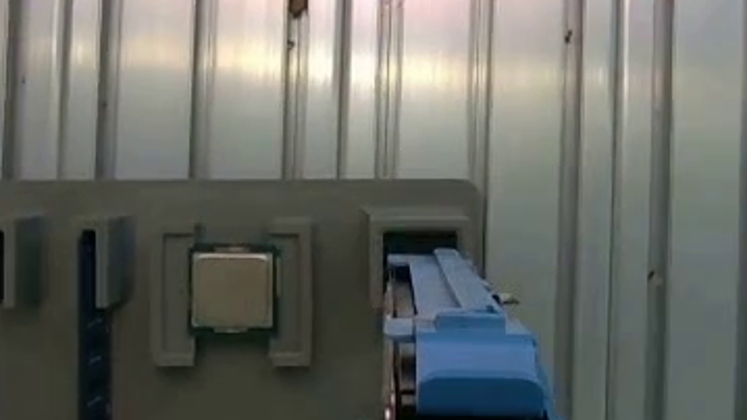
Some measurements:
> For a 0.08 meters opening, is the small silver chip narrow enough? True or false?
True
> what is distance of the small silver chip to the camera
0.331 meters
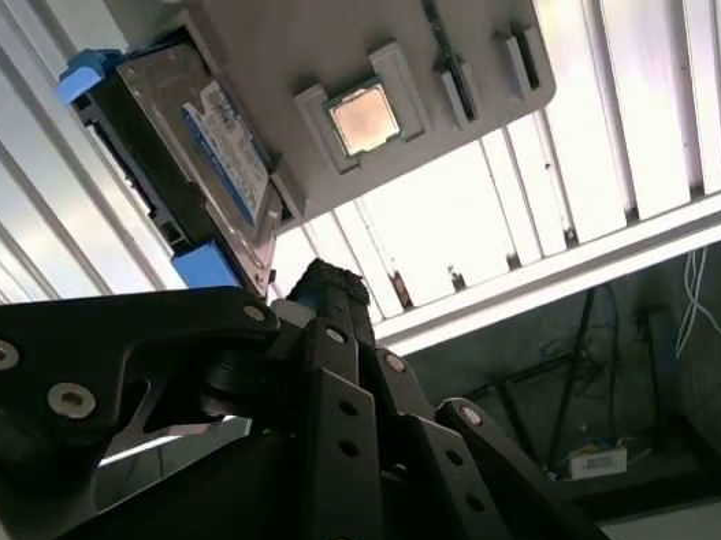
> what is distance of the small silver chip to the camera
0.315 meters
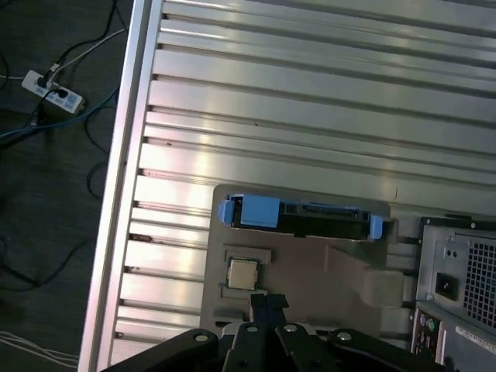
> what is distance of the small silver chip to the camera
0.353 meters
